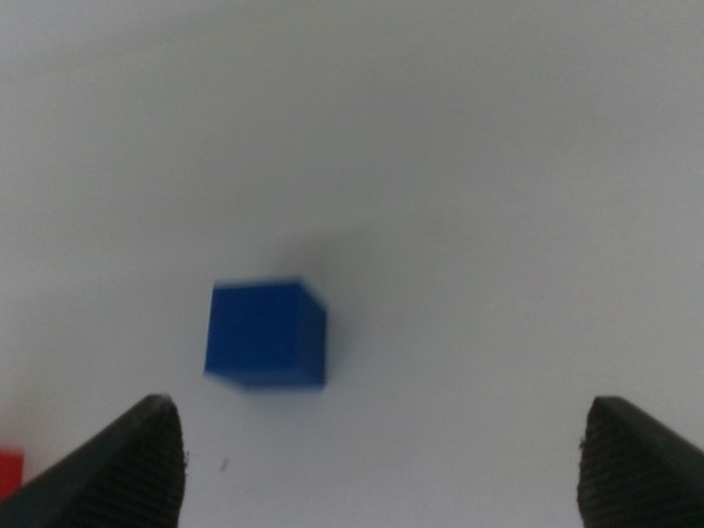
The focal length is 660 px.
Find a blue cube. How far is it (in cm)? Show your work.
Location: (267, 314)
Endpoints: (209, 334), (324, 334)
Size in pixels = 324 − 209 = 115 px
Physical size ≈ 6.3 cm
Depth = focal length × physical size ÷ size in pixels = 660 × 6.3 ÷ 115 = 36.2 cm
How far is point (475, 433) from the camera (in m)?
0.339
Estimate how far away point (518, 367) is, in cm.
34.6
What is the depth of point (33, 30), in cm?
52.6
